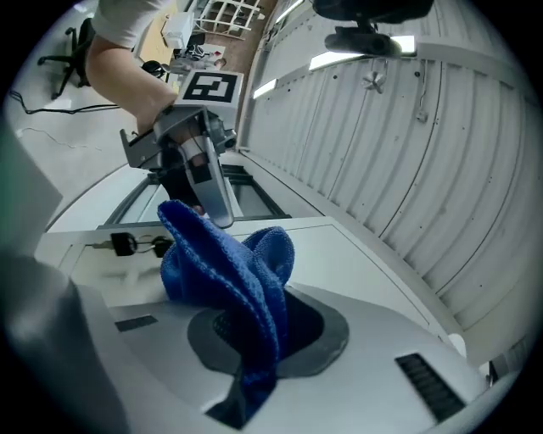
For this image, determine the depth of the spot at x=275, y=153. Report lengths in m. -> about 2.55 meters
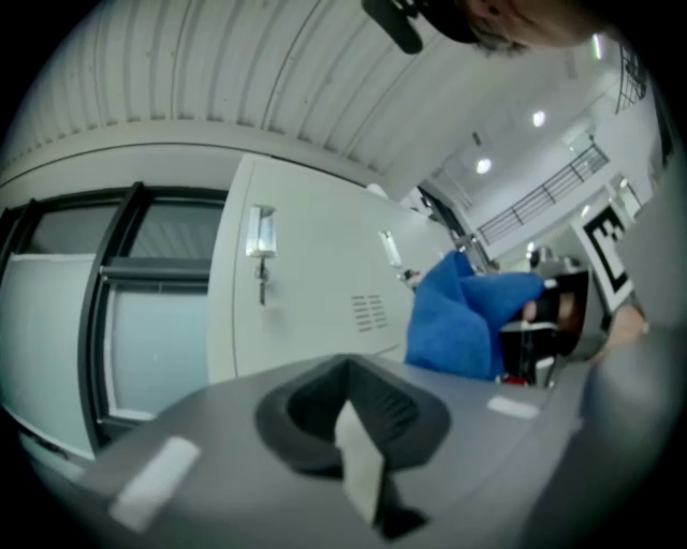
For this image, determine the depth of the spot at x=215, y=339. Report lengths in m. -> about 0.15 meters
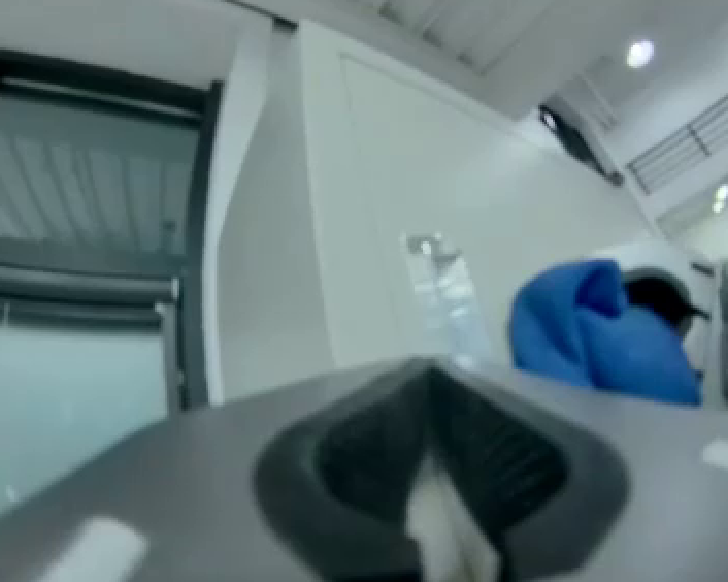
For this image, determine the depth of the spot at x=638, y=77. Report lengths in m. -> about 3.50 meters
